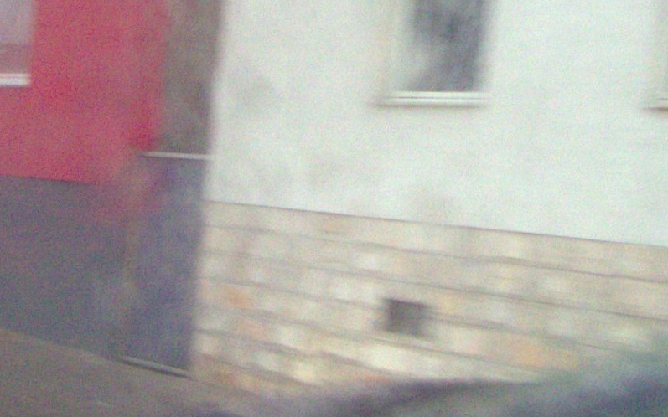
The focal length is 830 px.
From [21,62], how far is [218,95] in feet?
10.4

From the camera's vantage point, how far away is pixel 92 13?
300 inches

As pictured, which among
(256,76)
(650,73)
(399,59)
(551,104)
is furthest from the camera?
(256,76)

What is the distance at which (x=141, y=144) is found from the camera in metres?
7.47

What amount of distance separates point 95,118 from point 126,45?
70 centimetres

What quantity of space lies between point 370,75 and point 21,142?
3.86 m

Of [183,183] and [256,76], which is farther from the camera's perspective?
[183,183]

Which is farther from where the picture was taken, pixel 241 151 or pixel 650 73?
pixel 241 151

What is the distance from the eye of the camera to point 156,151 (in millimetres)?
7489

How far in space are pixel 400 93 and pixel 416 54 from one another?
0.43 meters

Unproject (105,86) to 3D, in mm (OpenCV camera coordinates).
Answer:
(-2063, -1056, 7498)

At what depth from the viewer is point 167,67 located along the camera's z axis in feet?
25.1

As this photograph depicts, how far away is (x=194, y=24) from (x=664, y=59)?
14.8ft

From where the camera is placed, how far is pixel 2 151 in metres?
8.17

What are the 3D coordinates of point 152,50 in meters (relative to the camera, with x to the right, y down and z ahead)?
(-1.63, -1.36, 7.48)

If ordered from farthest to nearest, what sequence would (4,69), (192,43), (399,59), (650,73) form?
1. (4,69)
2. (192,43)
3. (399,59)
4. (650,73)

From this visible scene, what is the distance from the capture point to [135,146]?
24.4ft

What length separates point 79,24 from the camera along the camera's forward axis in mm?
7724

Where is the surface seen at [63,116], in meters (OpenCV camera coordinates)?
(-2.52, -0.82, 7.75)

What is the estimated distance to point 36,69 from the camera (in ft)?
26.1

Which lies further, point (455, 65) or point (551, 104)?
point (455, 65)

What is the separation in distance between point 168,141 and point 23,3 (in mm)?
2606

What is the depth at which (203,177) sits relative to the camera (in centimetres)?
685
